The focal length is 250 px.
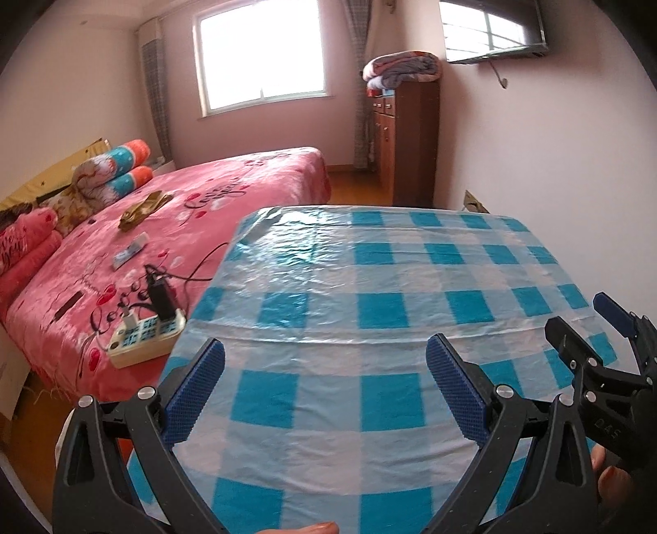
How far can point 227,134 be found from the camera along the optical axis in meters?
2.36

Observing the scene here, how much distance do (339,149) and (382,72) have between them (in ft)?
4.46

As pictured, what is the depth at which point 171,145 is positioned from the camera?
2362mm

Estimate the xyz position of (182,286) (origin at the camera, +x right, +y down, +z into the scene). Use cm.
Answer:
(-31.0, 3.9, 48.9)

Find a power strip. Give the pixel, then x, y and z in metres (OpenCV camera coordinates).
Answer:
(143, 335), at (-0.314, 0.116, 0.344)

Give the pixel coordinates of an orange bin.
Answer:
(122, 452)

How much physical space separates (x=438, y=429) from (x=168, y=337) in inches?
15.46

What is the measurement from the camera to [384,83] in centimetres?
116.1

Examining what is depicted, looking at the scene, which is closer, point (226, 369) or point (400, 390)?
point (400, 390)

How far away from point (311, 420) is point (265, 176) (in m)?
1.03

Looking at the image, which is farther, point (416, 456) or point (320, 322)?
point (320, 322)

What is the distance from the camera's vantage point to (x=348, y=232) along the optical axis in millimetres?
413

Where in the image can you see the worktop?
(369,311)

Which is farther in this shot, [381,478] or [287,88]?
[287,88]

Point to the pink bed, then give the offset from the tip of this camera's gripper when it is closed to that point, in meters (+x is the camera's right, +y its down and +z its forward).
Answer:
(172, 222), offset (-0.560, -0.207, 0.667)

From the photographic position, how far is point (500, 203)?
0.83m

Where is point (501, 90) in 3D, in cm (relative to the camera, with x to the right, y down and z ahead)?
(68.9, -69.6, 60.9)

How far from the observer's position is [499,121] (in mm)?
702

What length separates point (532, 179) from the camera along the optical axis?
596 millimetres

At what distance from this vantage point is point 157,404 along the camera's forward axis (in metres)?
0.06

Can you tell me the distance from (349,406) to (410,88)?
1.62 m
